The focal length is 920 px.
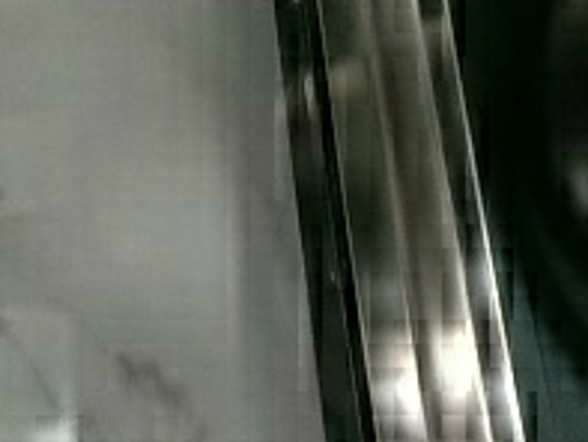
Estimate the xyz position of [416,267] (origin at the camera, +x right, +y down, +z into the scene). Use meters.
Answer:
(0.026, 0.010, 0.192)

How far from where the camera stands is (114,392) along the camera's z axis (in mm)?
191

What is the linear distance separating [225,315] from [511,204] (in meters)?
0.072

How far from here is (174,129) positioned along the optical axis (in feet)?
0.695

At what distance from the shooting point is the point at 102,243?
197mm

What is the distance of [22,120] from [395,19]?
3.27 inches

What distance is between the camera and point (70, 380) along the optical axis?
0.187 metres

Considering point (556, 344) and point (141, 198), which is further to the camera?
point (556, 344)

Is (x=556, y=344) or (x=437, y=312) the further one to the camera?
(x=556, y=344)

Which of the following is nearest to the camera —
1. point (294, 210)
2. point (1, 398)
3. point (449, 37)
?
point (1, 398)

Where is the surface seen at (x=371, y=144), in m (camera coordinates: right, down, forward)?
(0.017, -0.016, 0.198)

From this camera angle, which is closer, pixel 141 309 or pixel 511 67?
pixel 141 309

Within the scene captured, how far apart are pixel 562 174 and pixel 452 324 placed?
0.043 meters

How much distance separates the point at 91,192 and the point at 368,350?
0.067 metres

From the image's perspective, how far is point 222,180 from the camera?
8.46 inches

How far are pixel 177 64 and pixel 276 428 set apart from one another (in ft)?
0.283

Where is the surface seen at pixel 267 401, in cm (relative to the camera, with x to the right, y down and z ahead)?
(-0.6, 4.0, 20.8)

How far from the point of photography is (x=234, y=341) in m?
0.208

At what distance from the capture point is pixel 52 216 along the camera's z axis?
0.633 feet

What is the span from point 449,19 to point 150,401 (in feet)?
0.343

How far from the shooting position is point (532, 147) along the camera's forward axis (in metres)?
0.208

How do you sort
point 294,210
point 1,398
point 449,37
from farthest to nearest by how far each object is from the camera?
point 294,210 → point 449,37 → point 1,398

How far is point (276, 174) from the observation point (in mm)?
221
